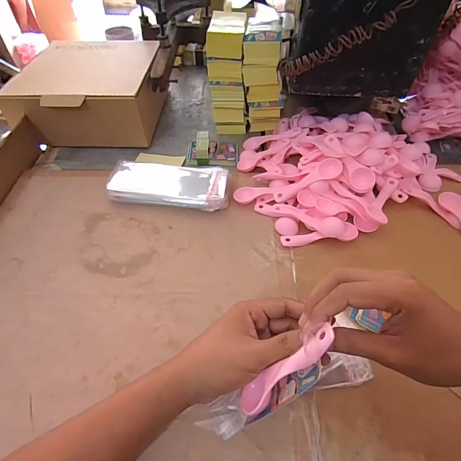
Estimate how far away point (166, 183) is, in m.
0.504
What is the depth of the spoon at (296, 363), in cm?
26.5
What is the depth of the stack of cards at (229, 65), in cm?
60.2
